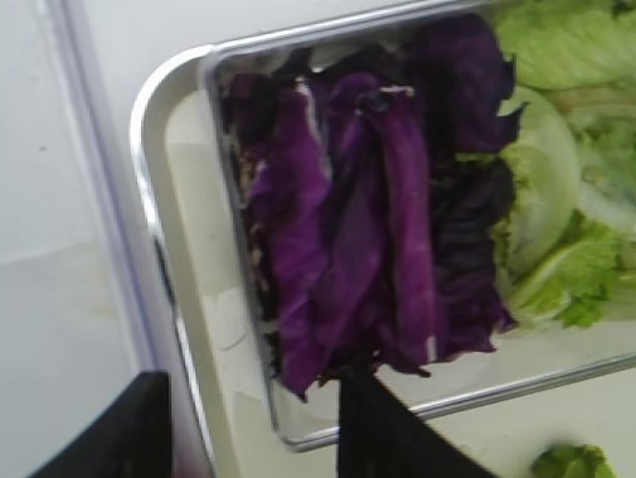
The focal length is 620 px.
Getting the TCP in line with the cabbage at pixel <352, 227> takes four centimetres to the right and one centimetre up.
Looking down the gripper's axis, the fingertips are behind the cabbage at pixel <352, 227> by eleven centimetres.
